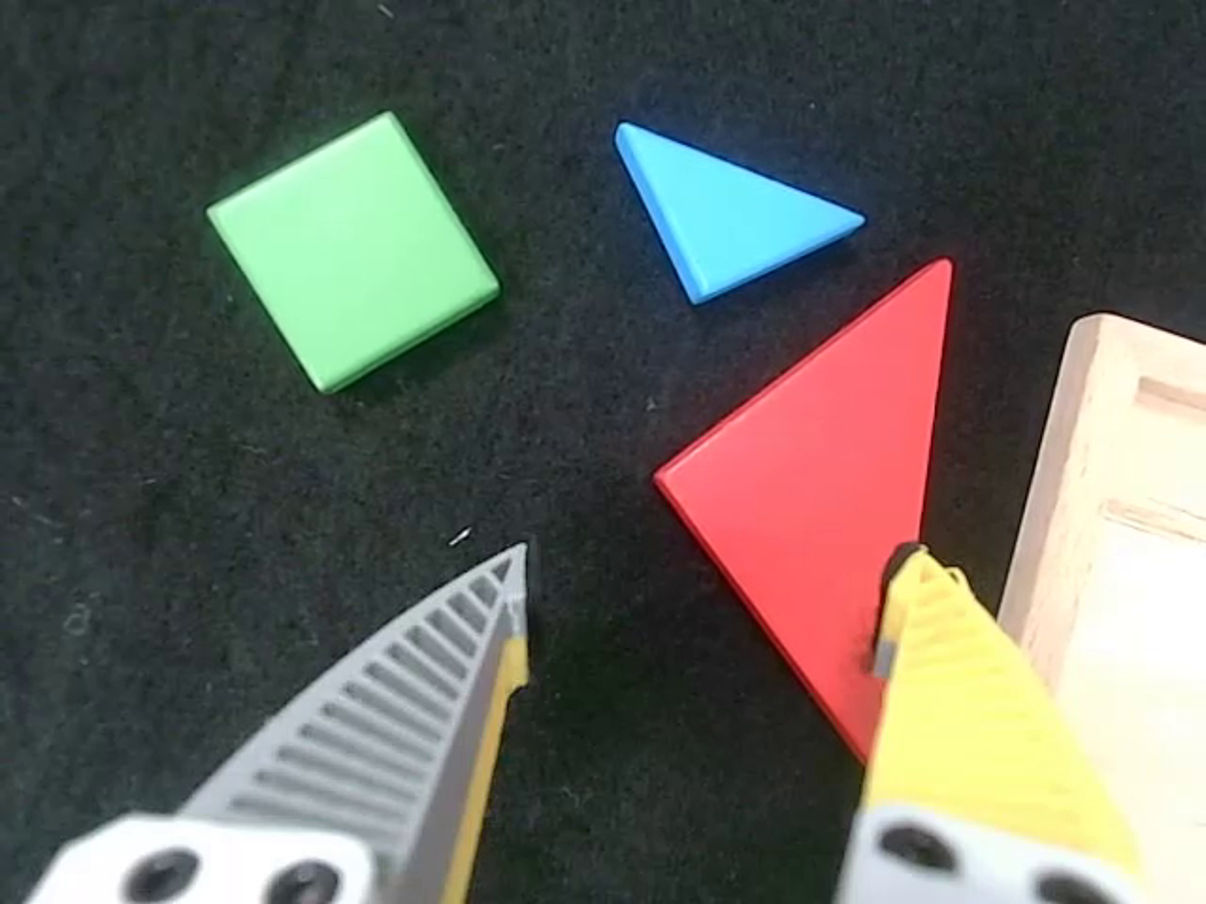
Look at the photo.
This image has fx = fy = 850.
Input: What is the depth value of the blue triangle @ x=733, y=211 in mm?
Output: 152 millimetres
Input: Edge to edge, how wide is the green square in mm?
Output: 35 millimetres
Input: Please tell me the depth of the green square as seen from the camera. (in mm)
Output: 143 millimetres
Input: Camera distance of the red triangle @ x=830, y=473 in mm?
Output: 150 millimetres
